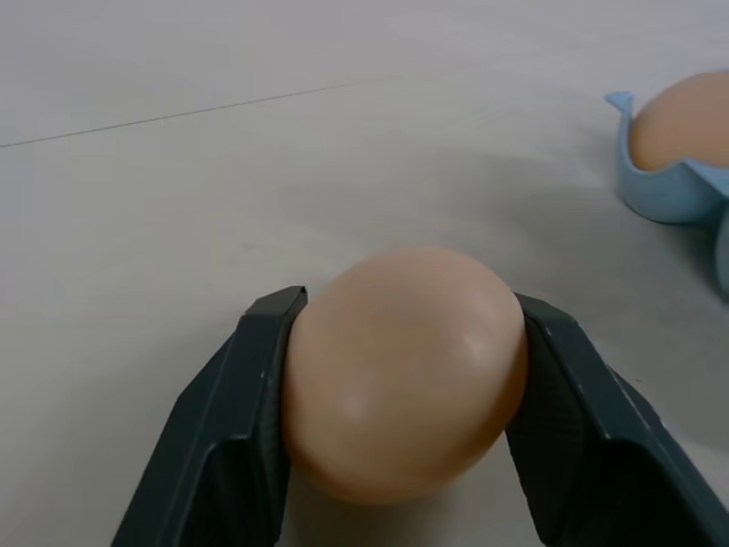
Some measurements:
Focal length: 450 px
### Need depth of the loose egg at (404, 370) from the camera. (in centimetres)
roughly 6.6 centimetres

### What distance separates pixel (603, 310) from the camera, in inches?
roughly 5.0 inches

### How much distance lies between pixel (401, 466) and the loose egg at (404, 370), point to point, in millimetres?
roughly 14 millimetres

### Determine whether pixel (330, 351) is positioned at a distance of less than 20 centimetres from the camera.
yep

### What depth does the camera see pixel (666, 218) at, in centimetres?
roughly 14.4 centimetres

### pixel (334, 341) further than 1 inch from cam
yep

